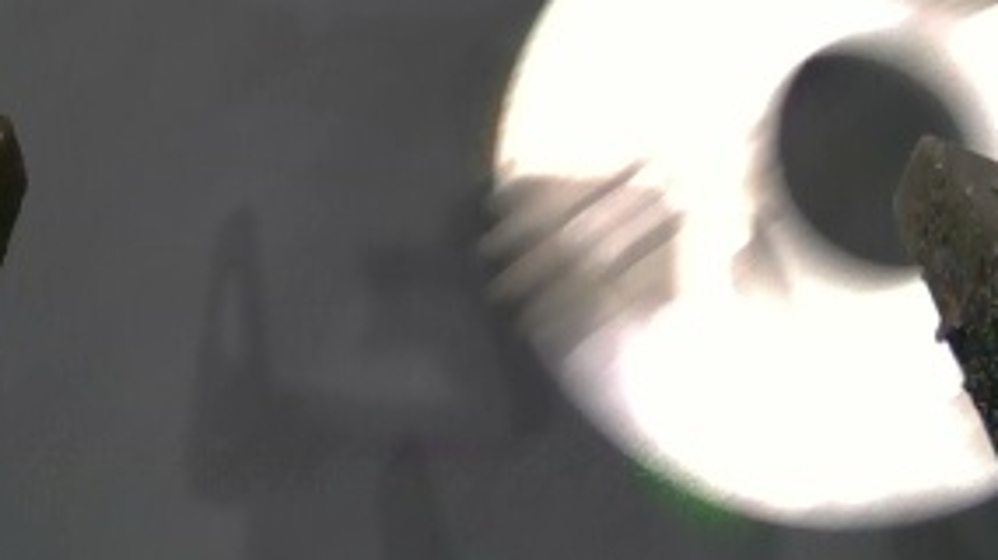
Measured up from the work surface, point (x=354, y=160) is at 0.0 centimetres.
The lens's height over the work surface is 24.2 centimetres.
